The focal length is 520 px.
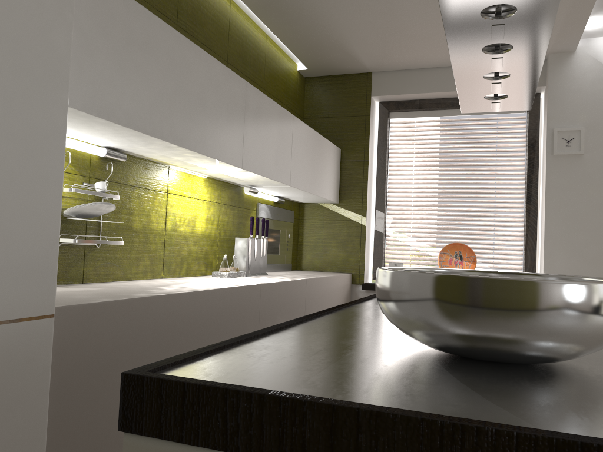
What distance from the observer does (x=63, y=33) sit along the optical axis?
1292mm

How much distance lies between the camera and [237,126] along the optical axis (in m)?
2.47

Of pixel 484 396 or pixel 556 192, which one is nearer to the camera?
pixel 484 396

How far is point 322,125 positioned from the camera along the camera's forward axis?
422 cm

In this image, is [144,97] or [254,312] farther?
[254,312]

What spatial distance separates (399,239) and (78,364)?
3114mm

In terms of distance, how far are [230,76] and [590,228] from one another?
2.55m

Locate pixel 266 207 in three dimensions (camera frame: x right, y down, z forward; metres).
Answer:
(-0.24, -0.13, 3.59)

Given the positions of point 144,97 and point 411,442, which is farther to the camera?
point 144,97

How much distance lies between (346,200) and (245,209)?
106 cm

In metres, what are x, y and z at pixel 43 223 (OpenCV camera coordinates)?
(-0.62, -0.01, 1.25)

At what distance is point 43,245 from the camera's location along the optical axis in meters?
1.25

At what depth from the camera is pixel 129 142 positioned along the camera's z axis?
197 cm

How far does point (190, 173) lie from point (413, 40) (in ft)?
5.89

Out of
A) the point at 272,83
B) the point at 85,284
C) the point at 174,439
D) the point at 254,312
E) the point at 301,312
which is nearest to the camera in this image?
the point at 174,439

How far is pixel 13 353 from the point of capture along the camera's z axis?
1.18 m

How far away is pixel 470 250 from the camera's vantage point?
8.38 feet

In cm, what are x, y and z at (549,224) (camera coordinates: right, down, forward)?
(166, -1, 351)

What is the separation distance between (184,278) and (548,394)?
2.29 meters

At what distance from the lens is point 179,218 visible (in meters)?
2.63

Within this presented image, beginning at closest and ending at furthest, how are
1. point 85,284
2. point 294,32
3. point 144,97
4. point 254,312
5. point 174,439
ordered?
point 174,439 < point 144,97 < point 85,284 < point 254,312 < point 294,32

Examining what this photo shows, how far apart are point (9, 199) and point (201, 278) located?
5.13ft

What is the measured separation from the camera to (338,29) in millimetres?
3325
